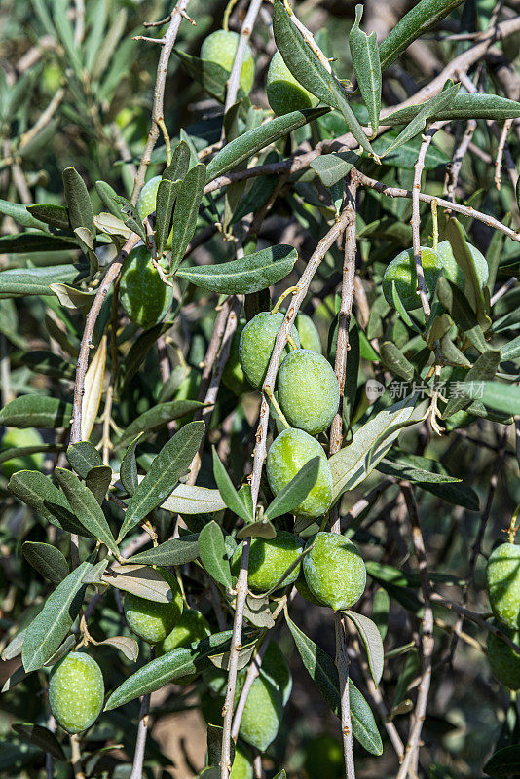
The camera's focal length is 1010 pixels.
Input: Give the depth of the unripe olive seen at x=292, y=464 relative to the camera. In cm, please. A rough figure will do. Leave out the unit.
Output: 26
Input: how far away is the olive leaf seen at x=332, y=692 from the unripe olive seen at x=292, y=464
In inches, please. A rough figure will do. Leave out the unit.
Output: 3
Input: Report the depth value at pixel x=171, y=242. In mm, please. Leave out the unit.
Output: 304
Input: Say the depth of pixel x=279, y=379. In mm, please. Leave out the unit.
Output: 277
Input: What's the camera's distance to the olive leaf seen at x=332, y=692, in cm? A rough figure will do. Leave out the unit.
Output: 29
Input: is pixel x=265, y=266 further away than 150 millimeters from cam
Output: Yes
